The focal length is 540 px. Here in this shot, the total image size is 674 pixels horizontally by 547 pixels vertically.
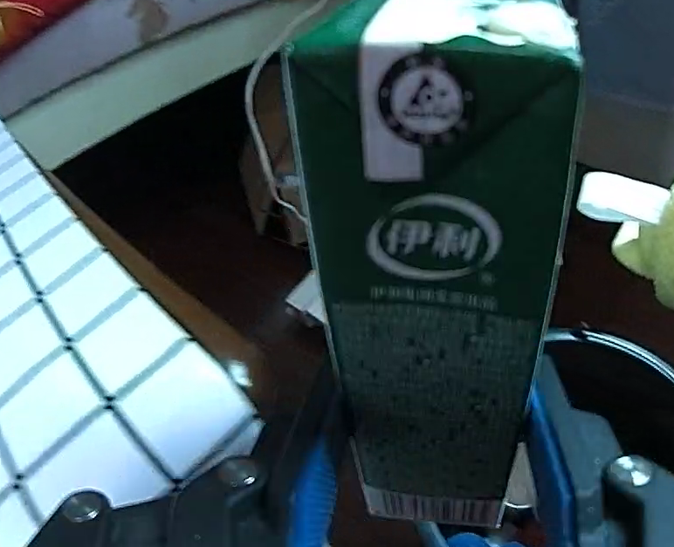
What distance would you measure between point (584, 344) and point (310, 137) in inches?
16.03

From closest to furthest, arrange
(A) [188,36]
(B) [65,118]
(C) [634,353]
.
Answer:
(C) [634,353]
(B) [65,118]
(A) [188,36]

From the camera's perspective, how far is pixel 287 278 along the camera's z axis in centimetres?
84.5

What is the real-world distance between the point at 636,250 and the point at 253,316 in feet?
2.262

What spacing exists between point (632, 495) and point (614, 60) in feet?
2.036

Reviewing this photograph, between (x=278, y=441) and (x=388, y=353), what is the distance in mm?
26

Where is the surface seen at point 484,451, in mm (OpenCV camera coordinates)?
(30, 38, 104)

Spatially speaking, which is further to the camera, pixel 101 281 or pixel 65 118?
pixel 65 118

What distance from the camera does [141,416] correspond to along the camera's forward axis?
17.3cm

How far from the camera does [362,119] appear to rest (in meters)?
0.064

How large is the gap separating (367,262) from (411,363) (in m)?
0.022

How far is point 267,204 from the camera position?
34.36 inches

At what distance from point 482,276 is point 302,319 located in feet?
2.343

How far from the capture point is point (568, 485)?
0.073m

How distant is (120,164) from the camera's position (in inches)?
44.21

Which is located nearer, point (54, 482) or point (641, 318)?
point (54, 482)

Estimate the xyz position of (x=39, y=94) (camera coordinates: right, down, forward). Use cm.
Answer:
(-39.8, -21.8, 59.0)

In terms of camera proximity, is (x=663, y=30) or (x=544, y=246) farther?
(x=663, y=30)

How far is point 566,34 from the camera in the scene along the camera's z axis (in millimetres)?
57

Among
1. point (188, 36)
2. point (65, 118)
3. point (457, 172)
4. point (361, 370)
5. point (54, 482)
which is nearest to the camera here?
point (457, 172)

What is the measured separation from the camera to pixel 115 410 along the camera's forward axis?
0.572 ft

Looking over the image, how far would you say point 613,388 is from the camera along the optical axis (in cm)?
42.0

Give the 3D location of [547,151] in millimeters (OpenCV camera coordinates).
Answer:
(25, -15, 59)
